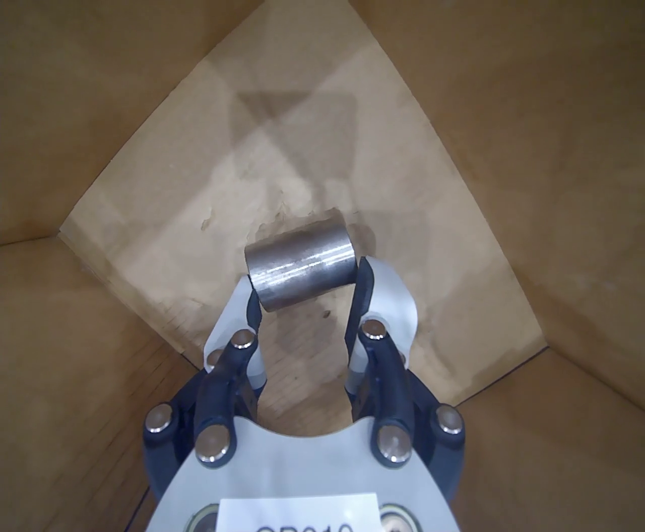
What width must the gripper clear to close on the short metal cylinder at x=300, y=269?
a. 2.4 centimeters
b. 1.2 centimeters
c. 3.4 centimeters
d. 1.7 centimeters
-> c
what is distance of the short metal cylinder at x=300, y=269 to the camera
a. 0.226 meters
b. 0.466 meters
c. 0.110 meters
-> c
